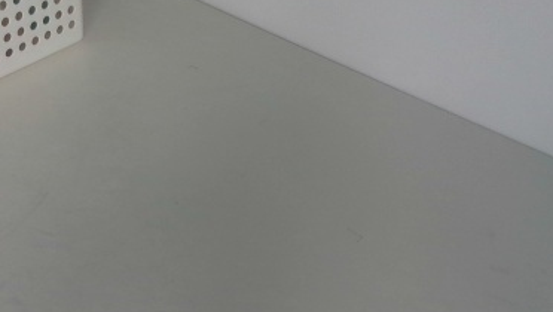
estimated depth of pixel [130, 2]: 80.1 cm
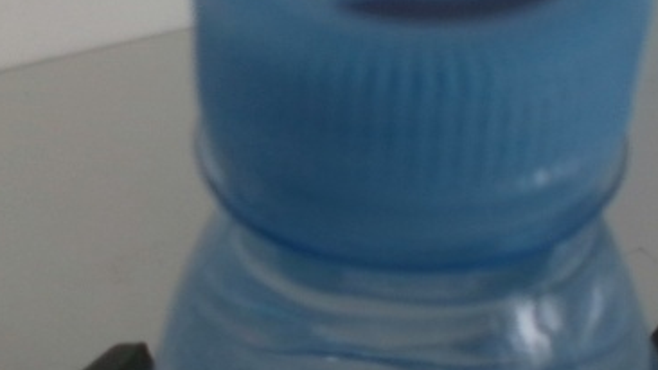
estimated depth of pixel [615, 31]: 38.0 cm
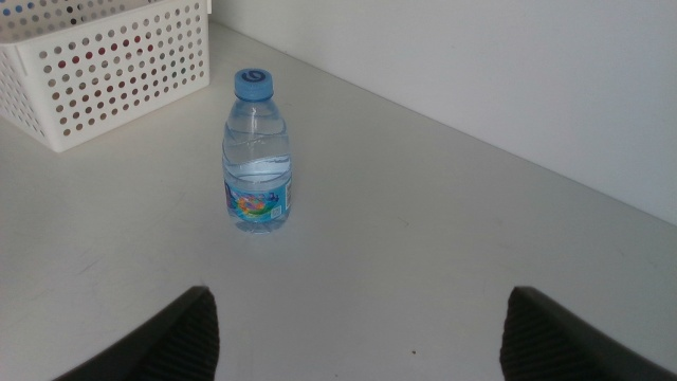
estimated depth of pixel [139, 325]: 40.3 cm
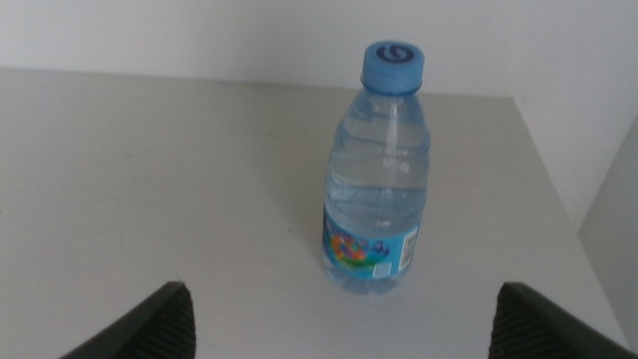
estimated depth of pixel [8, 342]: 30.4 cm
